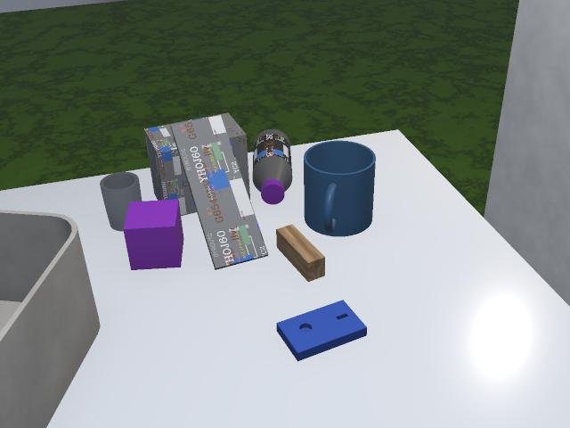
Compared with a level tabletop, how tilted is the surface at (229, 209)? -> about 37°
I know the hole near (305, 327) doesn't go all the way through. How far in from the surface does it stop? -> about 6 mm
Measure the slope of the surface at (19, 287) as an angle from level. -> about 90°
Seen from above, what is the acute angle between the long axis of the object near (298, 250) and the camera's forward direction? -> about 27°
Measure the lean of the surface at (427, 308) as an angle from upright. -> about 90°
